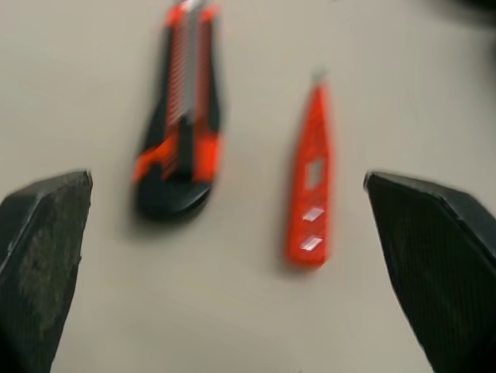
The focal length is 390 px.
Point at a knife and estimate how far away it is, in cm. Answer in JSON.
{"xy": [181, 149], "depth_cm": 17.5}
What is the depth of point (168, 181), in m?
0.17
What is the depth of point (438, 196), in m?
0.07
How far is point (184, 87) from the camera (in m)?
0.19
